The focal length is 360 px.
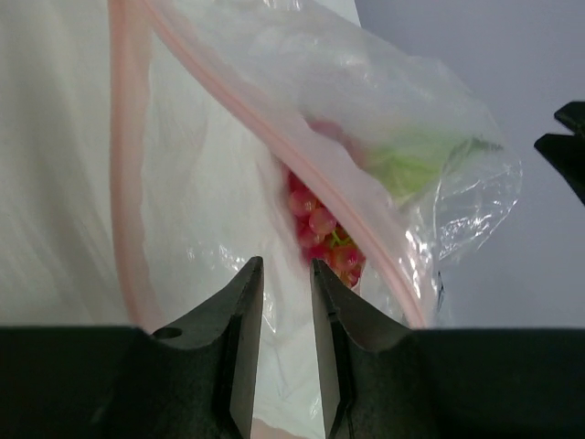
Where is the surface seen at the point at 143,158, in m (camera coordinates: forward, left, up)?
(0.156, 0.066, 0.028)

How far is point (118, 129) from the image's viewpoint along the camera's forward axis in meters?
0.147

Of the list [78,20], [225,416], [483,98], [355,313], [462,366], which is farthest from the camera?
[483,98]

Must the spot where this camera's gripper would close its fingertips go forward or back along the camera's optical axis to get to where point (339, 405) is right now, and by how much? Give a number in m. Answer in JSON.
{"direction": "back", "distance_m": 0.080}

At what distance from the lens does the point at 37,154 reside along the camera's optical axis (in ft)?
0.398

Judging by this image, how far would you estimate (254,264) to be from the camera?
13.5 cm

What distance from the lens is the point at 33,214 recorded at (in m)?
0.118

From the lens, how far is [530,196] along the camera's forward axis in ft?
1.631

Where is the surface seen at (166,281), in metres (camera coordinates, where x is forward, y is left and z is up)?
(0.158, 0.056, -0.026)

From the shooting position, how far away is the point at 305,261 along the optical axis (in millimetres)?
251

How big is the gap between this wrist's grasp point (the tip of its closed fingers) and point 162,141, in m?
0.084

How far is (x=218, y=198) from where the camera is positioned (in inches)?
7.50

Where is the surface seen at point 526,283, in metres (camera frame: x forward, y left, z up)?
(0.552, -0.365, -0.094)

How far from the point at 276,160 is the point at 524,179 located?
0.418m

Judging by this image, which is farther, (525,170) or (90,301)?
(525,170)

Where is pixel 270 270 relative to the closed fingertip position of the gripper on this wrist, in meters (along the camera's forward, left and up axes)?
(0.071, 0.013, -0.010)

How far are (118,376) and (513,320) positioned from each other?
692 millimetres

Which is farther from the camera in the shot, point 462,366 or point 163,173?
point 163,173

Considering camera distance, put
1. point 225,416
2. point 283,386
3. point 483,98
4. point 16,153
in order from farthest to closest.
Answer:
point 483,98 → point 283,386 → point 16,153 → point 225,416

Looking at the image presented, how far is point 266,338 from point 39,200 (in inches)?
5.39

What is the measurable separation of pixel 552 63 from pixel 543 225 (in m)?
0.217

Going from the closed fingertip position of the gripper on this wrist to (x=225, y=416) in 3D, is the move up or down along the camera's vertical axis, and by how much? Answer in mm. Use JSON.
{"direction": "down", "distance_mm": 18}

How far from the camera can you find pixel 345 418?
0.070 m

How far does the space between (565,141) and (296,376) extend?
9.16 inches

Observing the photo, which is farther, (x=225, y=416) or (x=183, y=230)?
(x=183, y=230)

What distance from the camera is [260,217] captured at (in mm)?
219

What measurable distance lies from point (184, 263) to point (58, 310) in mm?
56
